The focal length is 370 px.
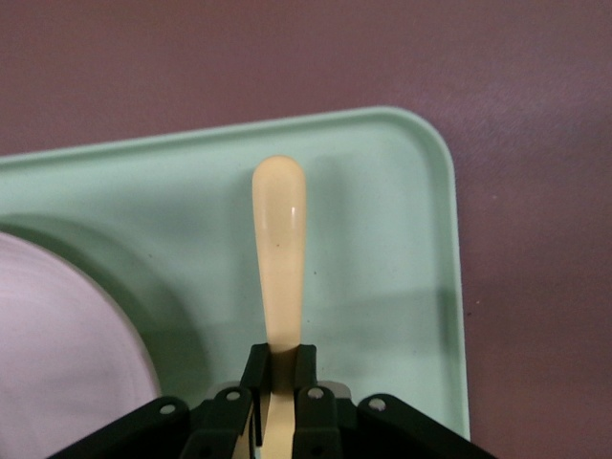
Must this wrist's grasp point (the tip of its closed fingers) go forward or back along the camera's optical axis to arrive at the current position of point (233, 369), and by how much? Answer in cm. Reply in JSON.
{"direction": "forward", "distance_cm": 3.5}

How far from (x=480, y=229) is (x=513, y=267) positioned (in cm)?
2.6

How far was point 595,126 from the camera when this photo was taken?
0.174 meters

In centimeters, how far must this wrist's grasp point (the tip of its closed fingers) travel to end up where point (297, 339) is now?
1.9

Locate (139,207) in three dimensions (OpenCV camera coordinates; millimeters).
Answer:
(-87, -12, 189)

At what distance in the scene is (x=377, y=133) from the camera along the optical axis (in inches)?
6.95

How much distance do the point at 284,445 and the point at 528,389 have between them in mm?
133

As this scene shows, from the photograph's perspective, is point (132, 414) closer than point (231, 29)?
Yes

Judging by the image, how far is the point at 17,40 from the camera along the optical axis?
0.181 metres

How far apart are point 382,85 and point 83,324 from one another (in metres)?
0.197

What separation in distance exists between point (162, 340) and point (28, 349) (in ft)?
0.241

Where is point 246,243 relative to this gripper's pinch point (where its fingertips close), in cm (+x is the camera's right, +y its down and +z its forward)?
(-2.1, -5.3, 2.5)

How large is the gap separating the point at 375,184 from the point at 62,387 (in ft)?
0.660

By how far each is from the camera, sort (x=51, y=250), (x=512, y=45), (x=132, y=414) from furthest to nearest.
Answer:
(x=51, y=250), (x=512, y=45), (x=132, y=414)

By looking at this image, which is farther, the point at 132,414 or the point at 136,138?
the point at 136,138

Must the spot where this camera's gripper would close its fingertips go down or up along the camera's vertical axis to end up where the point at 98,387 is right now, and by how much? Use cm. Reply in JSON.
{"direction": "down", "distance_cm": 2.6}

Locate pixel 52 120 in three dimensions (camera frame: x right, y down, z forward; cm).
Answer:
(-13.0, -5.6, 18.6)

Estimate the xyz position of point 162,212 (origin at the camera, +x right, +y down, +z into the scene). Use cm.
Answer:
(-7.5, -0.9, 18.9)

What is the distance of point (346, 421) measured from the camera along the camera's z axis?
0.363 ft

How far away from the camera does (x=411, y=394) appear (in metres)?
0.195

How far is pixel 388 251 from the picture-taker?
0.185m

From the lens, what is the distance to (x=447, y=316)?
18.8 centimetres

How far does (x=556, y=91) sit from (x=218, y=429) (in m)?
0.199

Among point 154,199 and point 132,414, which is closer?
point 132,414

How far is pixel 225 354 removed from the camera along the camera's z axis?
0.198 metres

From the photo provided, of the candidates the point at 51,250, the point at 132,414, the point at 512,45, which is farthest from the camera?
the point at 51,250

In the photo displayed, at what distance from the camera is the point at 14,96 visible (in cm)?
18.5
